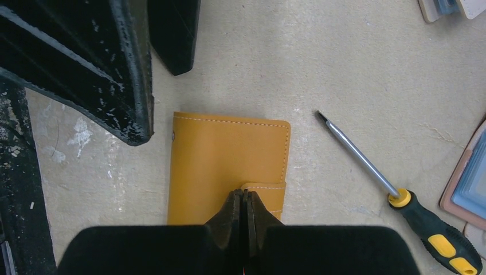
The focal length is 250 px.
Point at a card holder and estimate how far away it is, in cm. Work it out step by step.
Location: (230, 154)
Opposite edges: (170, 168), (285, 175)
Size in the image = √((285 − 170)² + (175 − 168)²) = 115 px
True size ≈ 7.4 cm
Distance from the camera = focal length × true size ÷ size in the image = 250 × 7.4 ÷ 115 = 16.1 cm
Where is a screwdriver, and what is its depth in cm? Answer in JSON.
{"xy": [449, 247], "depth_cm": 20.0}
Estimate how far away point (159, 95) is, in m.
0.170
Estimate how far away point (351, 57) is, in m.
0.191
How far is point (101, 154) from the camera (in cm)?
16.8
